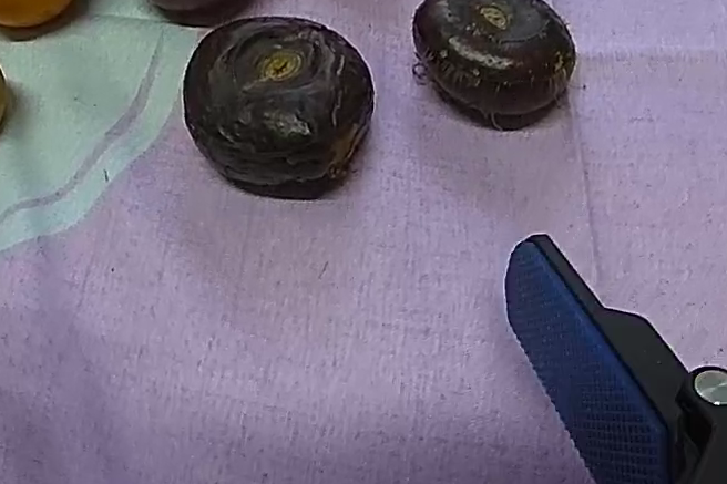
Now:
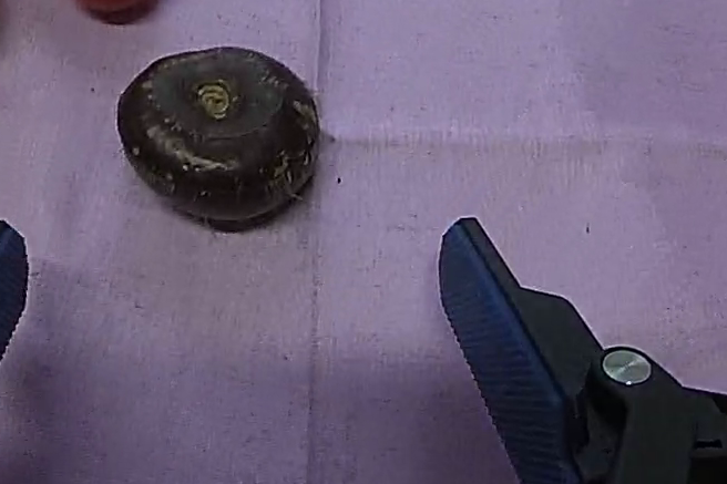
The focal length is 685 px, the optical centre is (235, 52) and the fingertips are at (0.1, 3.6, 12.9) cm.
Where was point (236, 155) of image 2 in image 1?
[525, 54]
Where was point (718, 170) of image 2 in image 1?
out of view
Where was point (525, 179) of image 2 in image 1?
[722, 81]
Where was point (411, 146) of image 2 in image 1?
[635, 60]
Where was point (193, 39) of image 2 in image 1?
out of view
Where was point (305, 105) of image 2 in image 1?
[562, 22]
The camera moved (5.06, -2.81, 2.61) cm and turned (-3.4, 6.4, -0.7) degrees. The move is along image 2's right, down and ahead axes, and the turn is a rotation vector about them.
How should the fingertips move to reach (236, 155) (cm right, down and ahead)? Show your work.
Match in image 1: (525, 54)
Lens distortion: too large to triangulate
Depth ≈ 13.2 cm
Right of the camera = (x - centre x) × depth / focal length = (236 - 235) × 13.2 / 685 = 0.0 cm
Down from the camera = (y - centre y) × depth / focal length = (155 - 52) × 13.2 / 685 = 2.0 cm
Offset = (right, down, depth) - fingertips = (0.0, 2.0, 13.2) - (0.1, 3.6, 12.9) = (-0.1, -1.6, 0.3) cm
Between the fingers? maybe
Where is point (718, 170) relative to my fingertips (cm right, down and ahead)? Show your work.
Match in image 1: out of view, so can't triangulate
Depth ≈ 13.9 cm
Right of the camera ≈ 12.1 cm
Down from the camera ≈ 3.0 cm
Offset = (right, down, depth) - fingertips = (12.1, 3.0, 13.9) - (0.1, 3.6, 12.9) = (12.0, -0.6, 1.0) cm
Between the fingers? no
